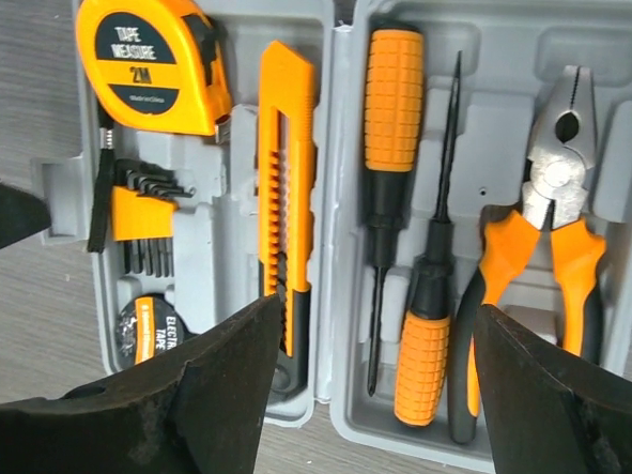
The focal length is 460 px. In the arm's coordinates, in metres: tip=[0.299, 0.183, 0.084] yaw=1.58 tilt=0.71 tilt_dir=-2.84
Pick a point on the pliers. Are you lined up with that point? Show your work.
Pliers: at (556, 187)
Spot straight below the gripper: (408, 271)
Offset right in the picture ≈ 0.058 m
Offset up in the picture ≈ 0.037 m
Picture right, in the arm's axes = (cos(yaw), sin(yaw)) = (cos(1.58), sin(1.58)) = (-0.009, 1.000)
Picture up, in the arm's axes = (-sin(yaw), cos(yaw)) = (-1.000, -0.009)
Move = offset right × picture right + offset up × picture up = 0.058 × (-0.009, 1.000) + 0.037 × (-1.000, -0.009) = (-0.038, 0.058) m
New position = tip + move = (0.299, 0.183) + (-0.038, 0.058) = (0.261, 0.241) m
Length of the move = √((-0.038)² + 0.058²) = 0.069 m
Lined up (within 0.02 m)? 0.069 ≥ 0.02, so no
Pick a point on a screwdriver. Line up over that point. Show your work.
Screwdriver: at (427, 320)
Spot straight below the gripper: (408, 271)
Offset right in the picture ≈ 0.010 m
Offset up in the picture ≈ -0.019 m
Picture right, in the arm's axes = (cos(yaw), sin(yaw)) = (cos(1.58), sin(1.58)) = (-0.009, 1.000)
Picture up, in the arm's axes = (-sin(yaw), cos(yaw)) = (-1.000, -0.009)
Move = offset right × picture right + offset up × picture up = 0.010 × (-0.009, 1.000) + (-0.019) × (-1.000, -0.009) = (0.019, 0.010) m
New position = tip + move = (0.299, 0.183) + (0.019, 0.010) = (0.318, 0.193) m
Length of the move = √(0.019² + 0.010²) = 0.021 m
Already lined up (within 0.02 m)? 0.021 ≥ 0.02, so no
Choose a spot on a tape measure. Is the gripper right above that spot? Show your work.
Tape measure: at (147, 40)
Spot straight below the gripper: (408, 271)
Offset right in the picture ≈ -0.102 m
Offset up in the picture ≈ 0.095 m
Picture right, in the arm's axes = (cos(yaw), sin(yaw)) = (cos(1.58), sin(1.58)) = (-0.009, 1.000)
Picture up, in the arm's axes = (-sin(yaw), cos(yaw)) = (-1.000, -0.009)
Move = offset right × picture right + offset up × picture up = -0.102 × (-0.009, 1.000) + 0.095 × (-1.000, -0.009) = (-0.094, -0.103) m
New position = tip + move = (0.299, 0.183) + (-0.094, -0.103) = (0.205, 0.080) m
Length of the move = √((-0.094)² + (-0.103)²) = 0.139 m
Lined up (within 0.02 m)? 0.139 ≥ 0.02, so no
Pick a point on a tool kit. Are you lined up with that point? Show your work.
Tool kit: at (392, 166)
Spot straight below the gripper: (408, 271)
Offset right in the picture ≈ -0.005 m
Offset up in the picture ≈ 0.045 m
Picture right, in the arm's axes = (cos(yaw), sin(yaw)) = (cos(1.58), sin(1.58)) = (-0.009, 1.000)
Picture up, in the arm's axes = (-sin(yaw), cos(yaw)) = (-1.000, -0.009)
Move = offset right × picture right + offset up × picture up = -0.005 × (-0.009, 1.000) + 0.045 × (-1.000, -0.009) = (-0.045, -0.005) m
New position = tip + move = (0.299, 0.183) + (-0.045, -0.005) = (0.254, 0.178) m
Length of the move = √((-0.045)² + (-0.005)²) = 0.045 m
Lined up (within 0.02 m)? 0.045 ≥ 0.02, so no
